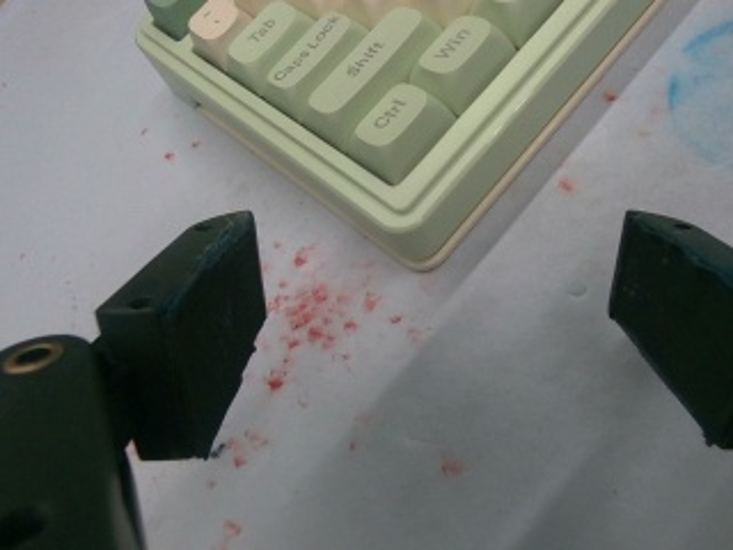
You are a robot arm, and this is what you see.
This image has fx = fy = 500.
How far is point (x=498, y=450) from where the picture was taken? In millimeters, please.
105
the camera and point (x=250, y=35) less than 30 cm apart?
Yes.
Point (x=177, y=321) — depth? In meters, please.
0.074
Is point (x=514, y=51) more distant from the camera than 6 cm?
Yes.
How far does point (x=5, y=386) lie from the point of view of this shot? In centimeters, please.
6.9
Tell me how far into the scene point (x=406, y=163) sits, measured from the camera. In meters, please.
0.117
